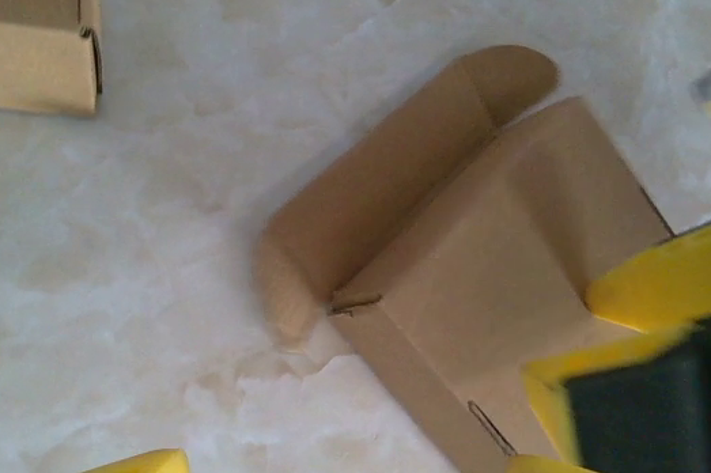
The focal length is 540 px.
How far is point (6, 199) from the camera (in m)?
0.208
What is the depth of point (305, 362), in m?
0.246
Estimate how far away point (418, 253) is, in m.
0.221
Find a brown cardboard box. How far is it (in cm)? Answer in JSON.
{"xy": [450, 242], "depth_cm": 21.9}
